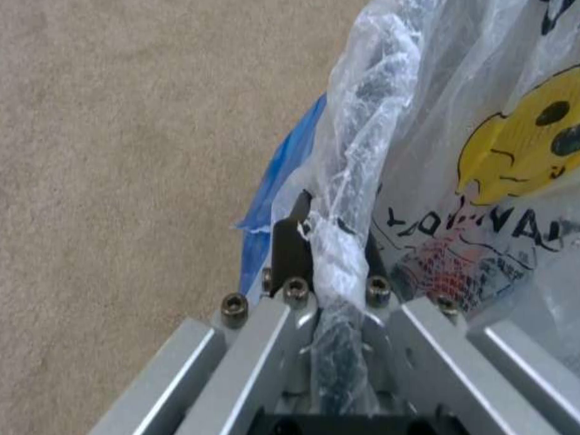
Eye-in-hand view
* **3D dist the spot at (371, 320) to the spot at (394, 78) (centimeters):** 6
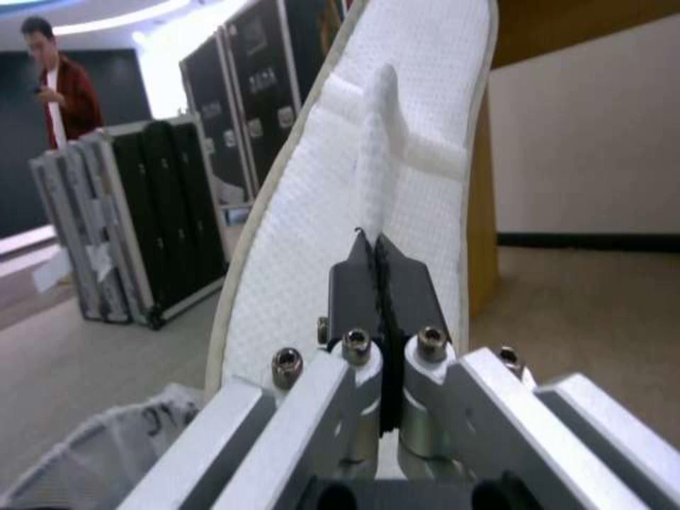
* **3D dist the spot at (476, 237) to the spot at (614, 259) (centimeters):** 49
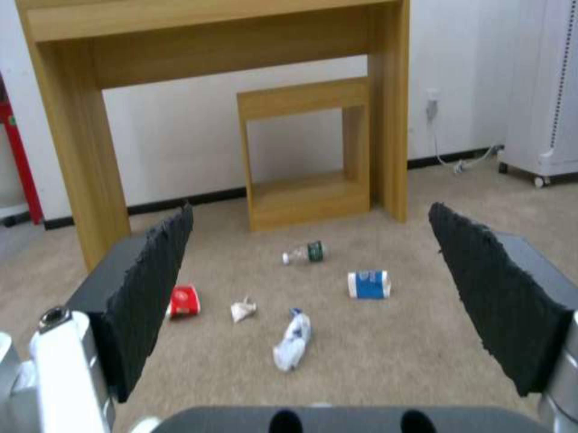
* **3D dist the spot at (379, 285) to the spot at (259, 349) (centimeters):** 37
